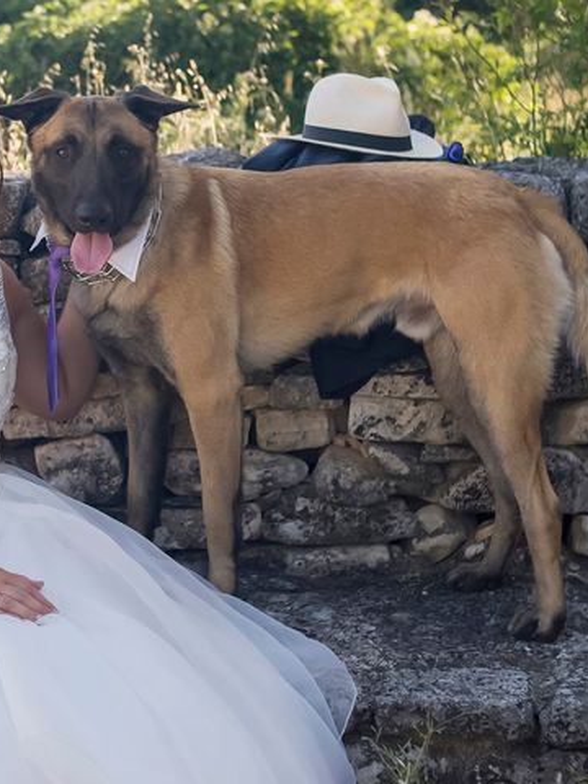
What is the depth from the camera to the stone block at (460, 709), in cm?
306.1
